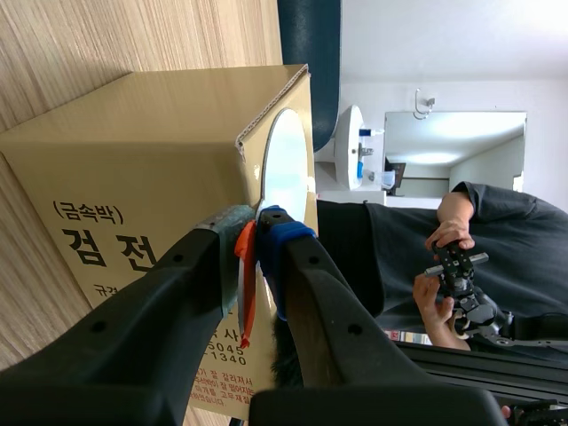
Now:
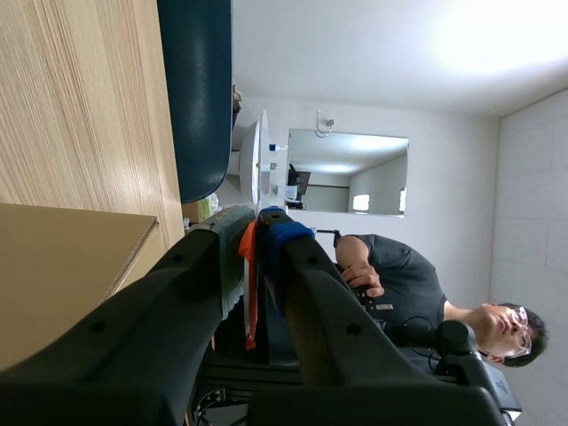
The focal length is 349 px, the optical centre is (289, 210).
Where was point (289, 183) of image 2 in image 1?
[386, 169]
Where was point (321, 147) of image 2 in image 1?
[419, 134]
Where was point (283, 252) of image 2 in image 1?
on the gripper
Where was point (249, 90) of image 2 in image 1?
[345, 77]
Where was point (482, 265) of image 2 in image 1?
out of view
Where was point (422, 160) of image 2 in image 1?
[543, 135]
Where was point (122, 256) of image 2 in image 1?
[279, 84]
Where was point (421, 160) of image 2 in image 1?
[542, 136]
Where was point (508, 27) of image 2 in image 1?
out of view
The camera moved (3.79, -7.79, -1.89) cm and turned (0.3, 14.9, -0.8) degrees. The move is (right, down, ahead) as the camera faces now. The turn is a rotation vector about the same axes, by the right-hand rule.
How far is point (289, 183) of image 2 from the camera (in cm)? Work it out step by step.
Match in image 1: (386, 169)
Lens distortion: small
Without the rotation = (386, 169) rotated by (-0.3, -14.9, 0.8) degrees = (293, 173)
Disparity in y = 173 - 183 = -10 px
Pixels from centre = 173 - 210 = -37 px
Depth = (focal length × move down - pixels from centre × move ahead) / disparity = (349 × (-7.79) - (-37) × (-1.89)) / (-10) = (-2718.71 - 69.93) / (-10) = -2788.64 / (-10) = 278.9 cm
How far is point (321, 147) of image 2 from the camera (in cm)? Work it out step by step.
Match in image 1: (419, 134)
Lens distortion: small
Without the rotation = (419, 134) rotated by (-0.3, -14.9, 0.8) degrees = (324, 141)
Disparity in y = 141 - 147 = -6 px, too small to triangulate
Estimated depth ≈ 281.9 cm
